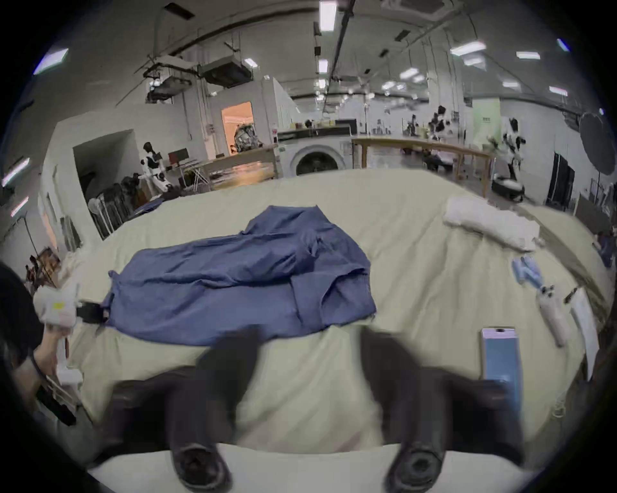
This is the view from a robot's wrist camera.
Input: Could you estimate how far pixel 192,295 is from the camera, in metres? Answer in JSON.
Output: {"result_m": 0.291}
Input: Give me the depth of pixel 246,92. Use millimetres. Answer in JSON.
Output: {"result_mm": 4453}
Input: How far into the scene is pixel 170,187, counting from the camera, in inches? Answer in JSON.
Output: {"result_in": 119.3}
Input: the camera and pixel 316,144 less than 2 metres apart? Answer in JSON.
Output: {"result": true}
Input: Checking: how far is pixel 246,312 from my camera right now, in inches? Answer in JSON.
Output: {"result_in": 10.1}
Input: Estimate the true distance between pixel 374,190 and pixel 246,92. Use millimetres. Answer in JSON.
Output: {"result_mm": 6678}
